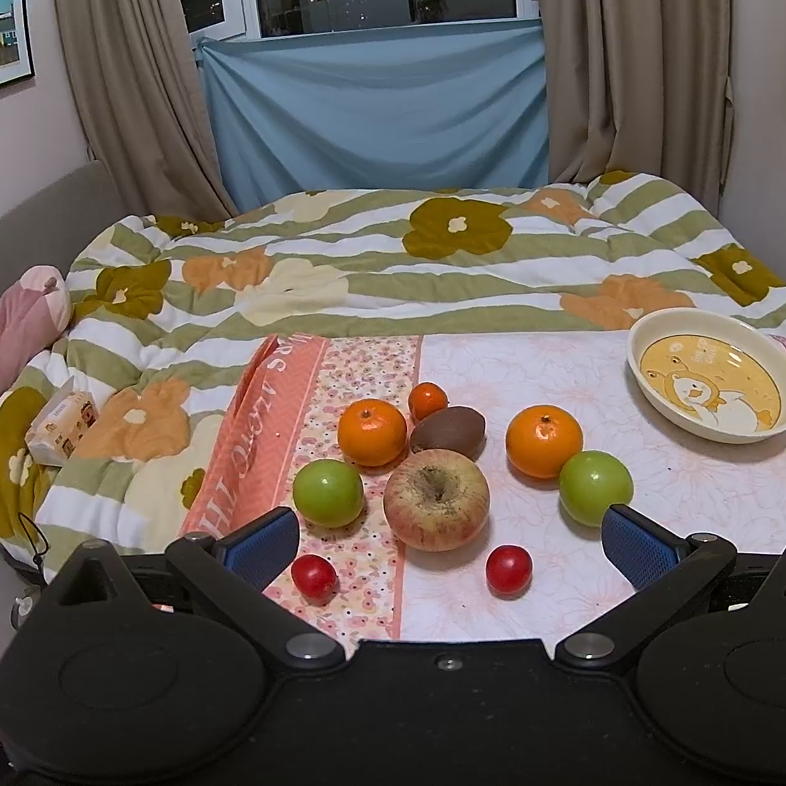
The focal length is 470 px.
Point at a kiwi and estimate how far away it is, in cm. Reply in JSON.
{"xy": [456, 427], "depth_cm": 37.9}
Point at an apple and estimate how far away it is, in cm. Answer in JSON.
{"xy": [438, 493], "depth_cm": 30.7}
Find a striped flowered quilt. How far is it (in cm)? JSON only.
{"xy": [178, 301], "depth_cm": 94.8}
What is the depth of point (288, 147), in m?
1.398
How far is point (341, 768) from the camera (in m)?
0.039
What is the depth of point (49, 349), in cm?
74.7
